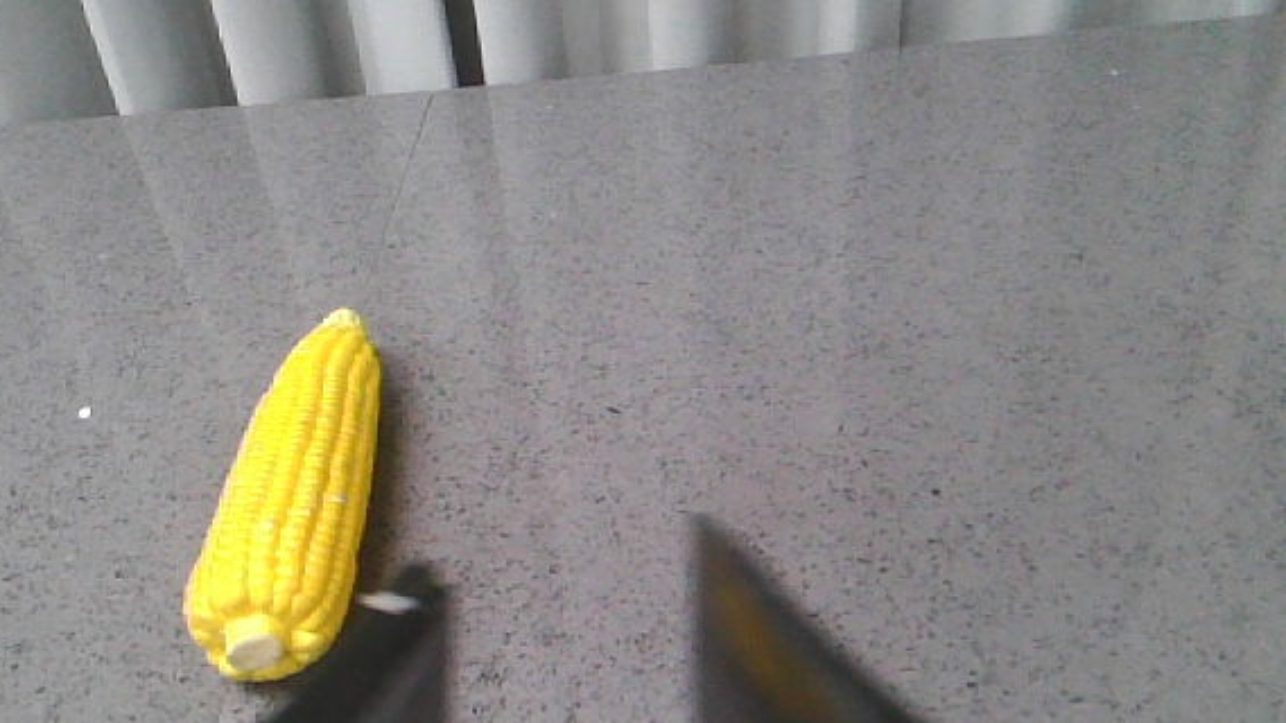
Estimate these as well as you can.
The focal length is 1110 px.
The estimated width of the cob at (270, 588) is 4.7cm.
